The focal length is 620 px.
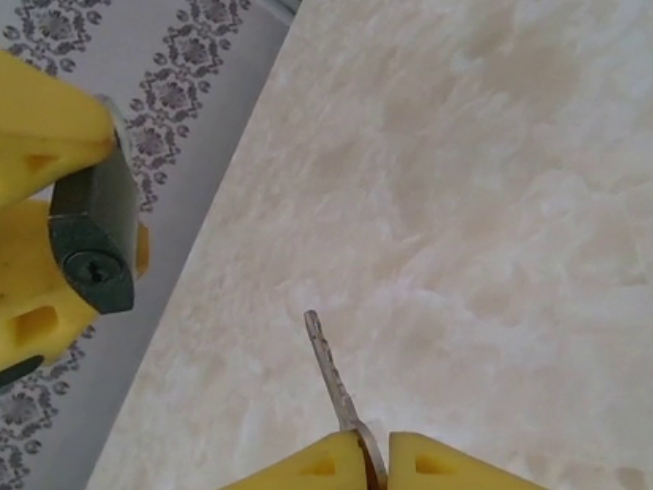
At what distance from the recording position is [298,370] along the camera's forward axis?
378 mm

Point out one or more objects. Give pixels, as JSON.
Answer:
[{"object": "key", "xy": [334, 384]}]

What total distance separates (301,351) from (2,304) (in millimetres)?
258

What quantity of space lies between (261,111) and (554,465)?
50.4 cm

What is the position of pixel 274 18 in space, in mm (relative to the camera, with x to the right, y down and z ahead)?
(-64, -281, 770)

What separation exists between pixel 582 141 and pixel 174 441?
1.180 ft

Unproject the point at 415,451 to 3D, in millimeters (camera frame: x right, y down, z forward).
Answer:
(12, 28, 84)

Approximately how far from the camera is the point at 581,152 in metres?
0.268

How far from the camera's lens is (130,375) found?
674 mm

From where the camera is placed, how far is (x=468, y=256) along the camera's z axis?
298 mm

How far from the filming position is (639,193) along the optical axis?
0.769ft

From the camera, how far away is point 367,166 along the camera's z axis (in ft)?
1.366

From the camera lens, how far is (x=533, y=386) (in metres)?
0.237

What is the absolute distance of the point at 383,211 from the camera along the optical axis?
0.378 metres

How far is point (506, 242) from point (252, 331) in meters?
0.226

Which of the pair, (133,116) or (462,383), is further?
(133,116)

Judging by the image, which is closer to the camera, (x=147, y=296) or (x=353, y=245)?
(x=353, y=245)

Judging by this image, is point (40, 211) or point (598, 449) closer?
point (40, 211)
